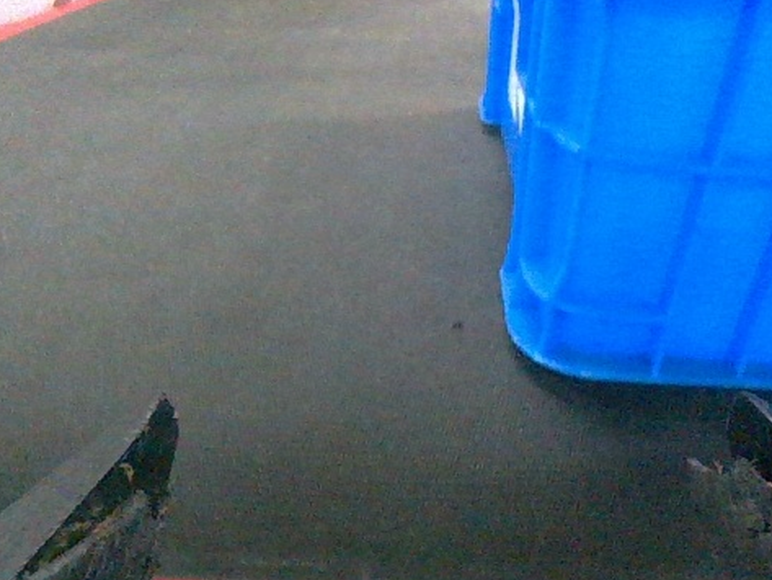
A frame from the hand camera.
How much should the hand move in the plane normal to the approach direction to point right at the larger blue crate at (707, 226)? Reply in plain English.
The gripper should go 3.5 inches to the right and 0.9 inches down.

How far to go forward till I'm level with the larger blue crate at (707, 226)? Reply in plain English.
Something like 4.3 inches.

